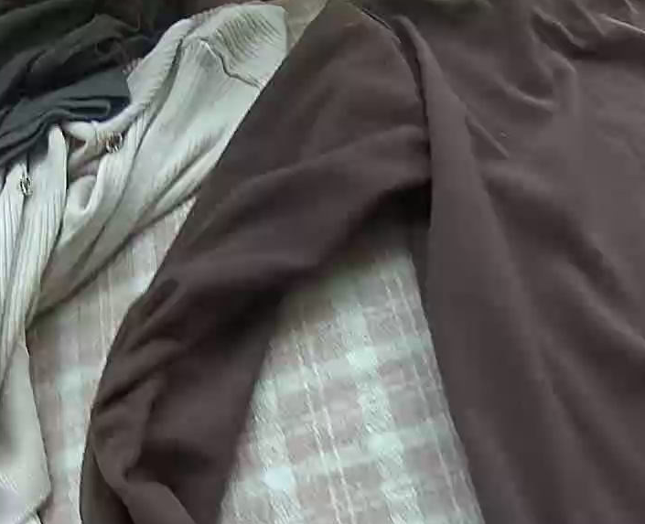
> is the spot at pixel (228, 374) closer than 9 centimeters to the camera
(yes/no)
no
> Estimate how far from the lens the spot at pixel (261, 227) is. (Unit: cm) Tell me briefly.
About 24.9 centimeters.
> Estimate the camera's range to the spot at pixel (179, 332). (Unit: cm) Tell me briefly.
Close to 22.0 centimeters.
